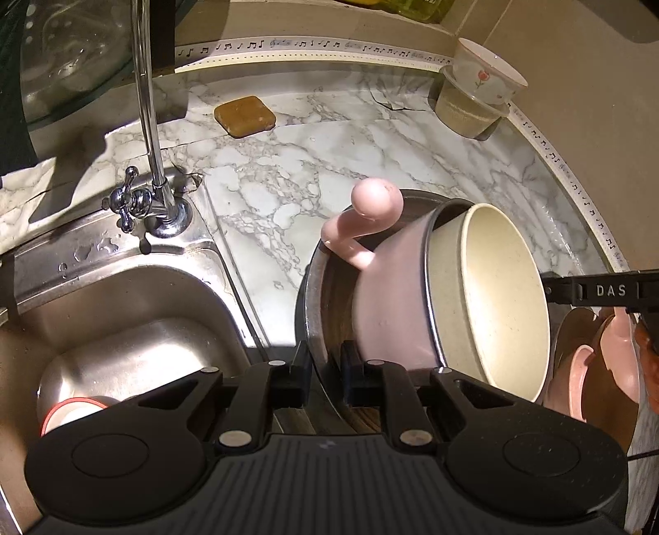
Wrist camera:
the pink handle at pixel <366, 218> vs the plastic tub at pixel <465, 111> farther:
the plastic tub
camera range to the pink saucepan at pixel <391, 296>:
0.125 metres
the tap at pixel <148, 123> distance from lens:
0.144 metres
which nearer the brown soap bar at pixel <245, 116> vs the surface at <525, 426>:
the surface at <525, 426>
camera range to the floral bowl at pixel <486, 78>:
0.292 metres
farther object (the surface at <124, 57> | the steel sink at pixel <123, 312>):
the steel sink at pixel <123, 312>
